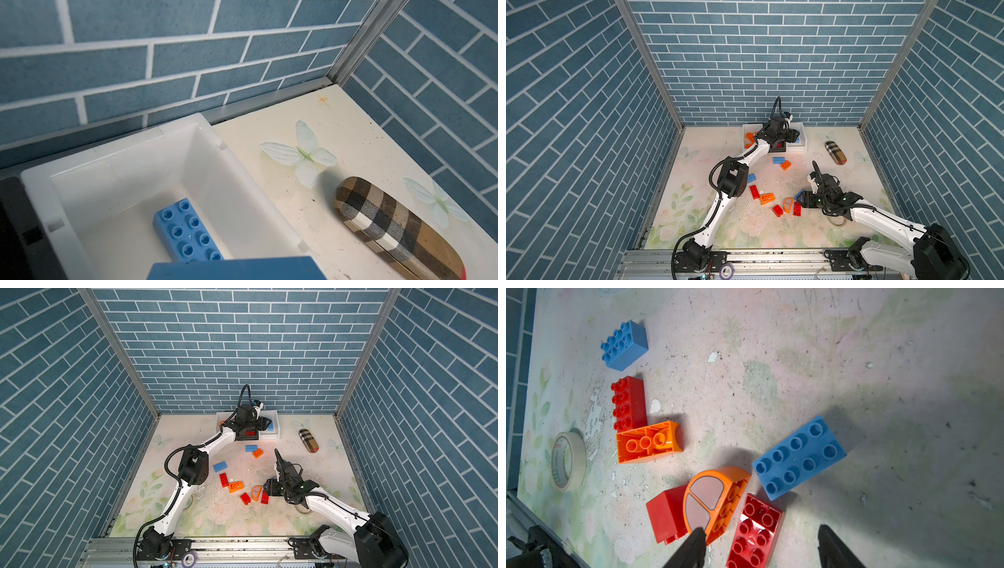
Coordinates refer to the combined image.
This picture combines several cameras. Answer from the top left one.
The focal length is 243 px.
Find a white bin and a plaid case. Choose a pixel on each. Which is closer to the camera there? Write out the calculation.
White bin: pixel (130, 168), depth ≈ 17.4 cm
Plaid case: pixel (402, 237), depth ≈ 26.2 cm
Depths: 17.4 < 26.2
Closer to the camera: white bin
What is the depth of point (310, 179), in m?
0.312
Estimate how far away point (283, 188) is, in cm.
28.9
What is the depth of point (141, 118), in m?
0.277
